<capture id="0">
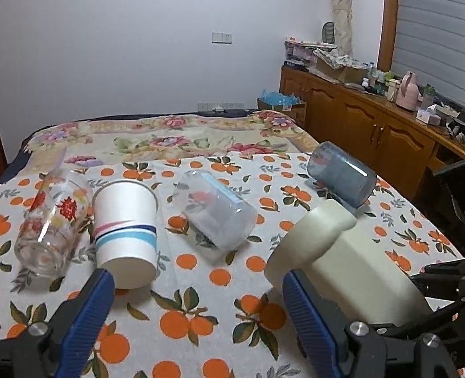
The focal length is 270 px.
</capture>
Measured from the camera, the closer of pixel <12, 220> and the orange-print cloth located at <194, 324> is the orange-print cloth located at <194, 324>.
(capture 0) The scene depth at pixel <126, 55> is 176.9cm.
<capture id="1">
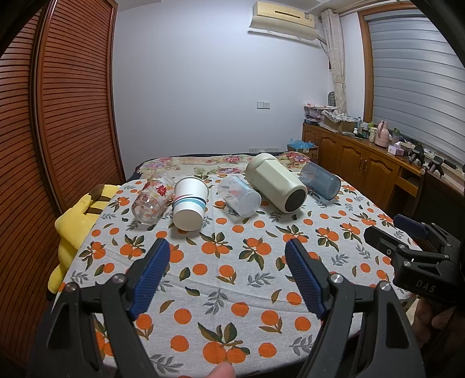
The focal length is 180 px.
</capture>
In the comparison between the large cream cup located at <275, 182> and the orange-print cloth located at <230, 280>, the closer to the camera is the orange-print cloth.
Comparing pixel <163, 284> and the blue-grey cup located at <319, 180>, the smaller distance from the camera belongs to pixel <163, 284>.
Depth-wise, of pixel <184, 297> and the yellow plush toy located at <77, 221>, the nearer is pixel <184, 297>.
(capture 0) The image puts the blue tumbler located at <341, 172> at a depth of 37.9cm.
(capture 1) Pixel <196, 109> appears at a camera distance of 201.9cm.
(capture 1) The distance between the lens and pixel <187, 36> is 155.8cm.
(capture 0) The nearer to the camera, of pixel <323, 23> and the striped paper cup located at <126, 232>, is the striped paper cup located at <126, 232>.
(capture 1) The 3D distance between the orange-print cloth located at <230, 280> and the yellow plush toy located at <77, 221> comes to 49.0cm.
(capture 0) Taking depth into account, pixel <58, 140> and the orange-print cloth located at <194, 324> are 112.9cm apart.
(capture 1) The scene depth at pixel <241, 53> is 176.9cm.
